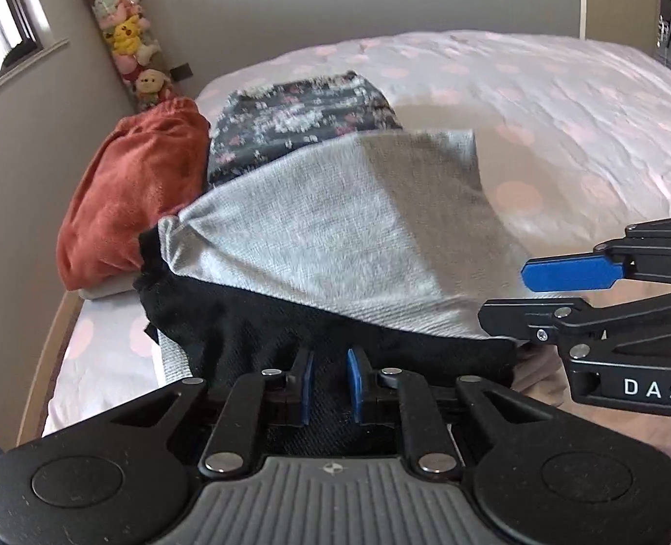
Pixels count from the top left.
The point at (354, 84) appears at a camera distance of 499 millimeters.
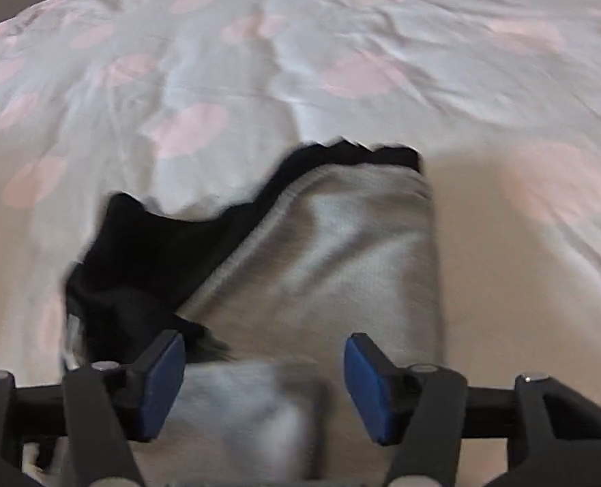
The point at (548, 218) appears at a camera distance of 270 millimeters.
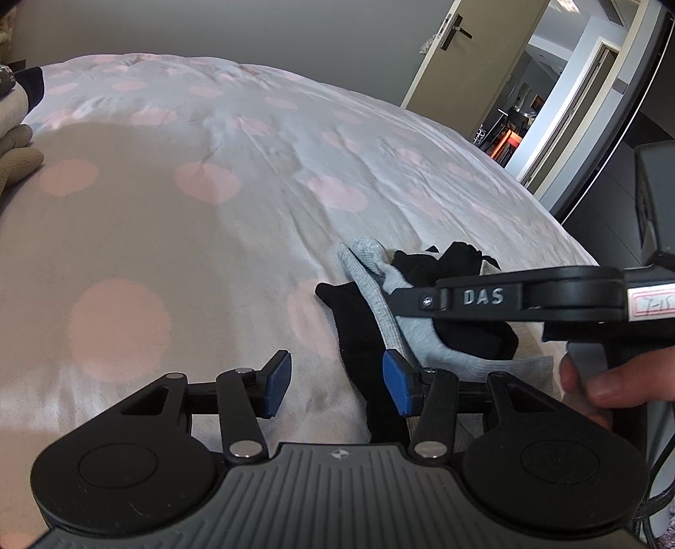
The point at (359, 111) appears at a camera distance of 715 millimeters.
